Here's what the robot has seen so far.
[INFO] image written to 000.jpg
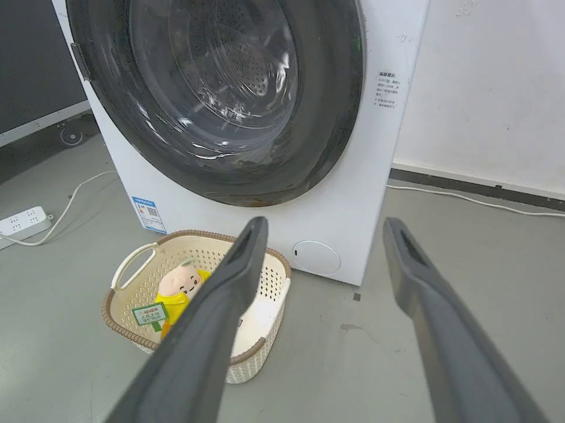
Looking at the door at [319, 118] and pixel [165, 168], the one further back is pixel [165, 168].
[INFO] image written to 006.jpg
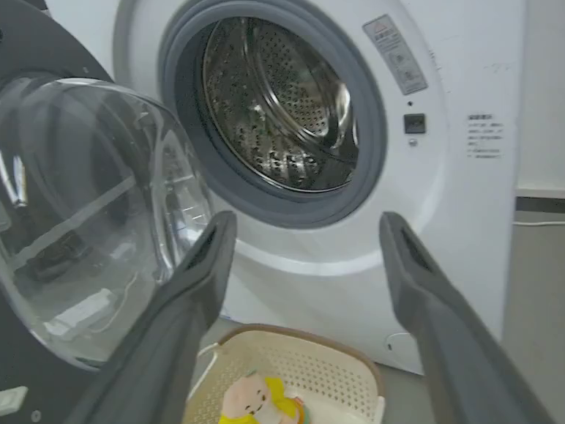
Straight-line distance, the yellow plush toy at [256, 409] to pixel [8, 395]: 36.8 cm.
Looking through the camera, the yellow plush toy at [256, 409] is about 52.7 cm away.
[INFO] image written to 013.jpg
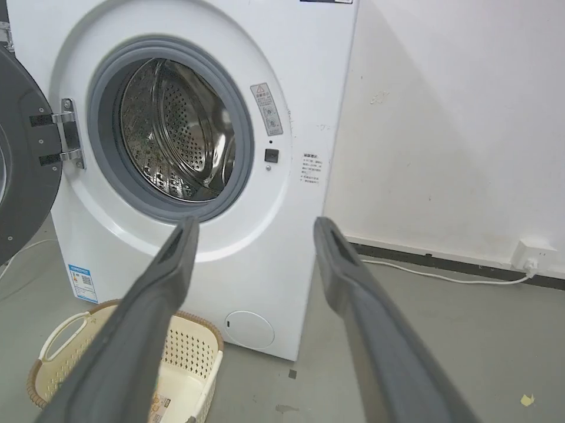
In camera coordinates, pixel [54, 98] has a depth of 49.9 cm.
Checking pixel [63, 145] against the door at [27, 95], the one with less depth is the door at [27, 95].
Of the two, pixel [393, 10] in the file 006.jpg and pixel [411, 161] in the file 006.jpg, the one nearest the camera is pixel [393, 10] in the file 006.jpg.
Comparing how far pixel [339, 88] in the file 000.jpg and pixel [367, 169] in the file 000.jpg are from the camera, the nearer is pixel [339, 88] in the file 000.jpg.
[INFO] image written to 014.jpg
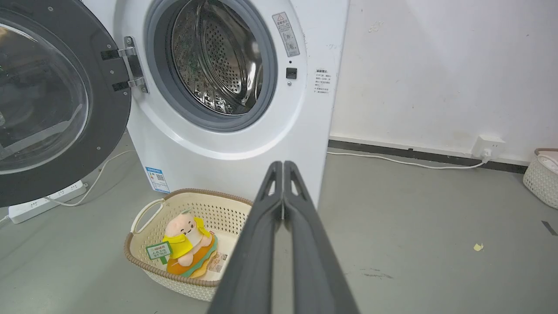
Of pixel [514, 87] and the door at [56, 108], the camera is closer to the door at [56, 108].
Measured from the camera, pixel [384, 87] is 89.0 cm away.
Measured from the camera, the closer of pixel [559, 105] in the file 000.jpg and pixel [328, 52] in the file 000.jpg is pixel [328, 52] in the file 000.jpg.
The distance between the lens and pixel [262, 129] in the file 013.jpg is 46.1 cm.
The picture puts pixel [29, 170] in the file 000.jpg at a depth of 117.3 cm.
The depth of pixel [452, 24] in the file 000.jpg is 70.0 cm.
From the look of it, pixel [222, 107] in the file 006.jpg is 61.9 cm from the camera.
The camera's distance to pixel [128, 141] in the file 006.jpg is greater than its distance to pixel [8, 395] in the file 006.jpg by 14.2 cm.
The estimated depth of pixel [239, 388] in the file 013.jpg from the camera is 60.3 cm.
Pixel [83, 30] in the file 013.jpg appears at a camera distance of 44.4 cm.
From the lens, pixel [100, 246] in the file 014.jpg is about 63.3 cm away.
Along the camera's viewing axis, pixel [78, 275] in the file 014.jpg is 55.7 cm out.
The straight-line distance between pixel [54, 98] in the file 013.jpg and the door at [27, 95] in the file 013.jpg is 7.0 cm.
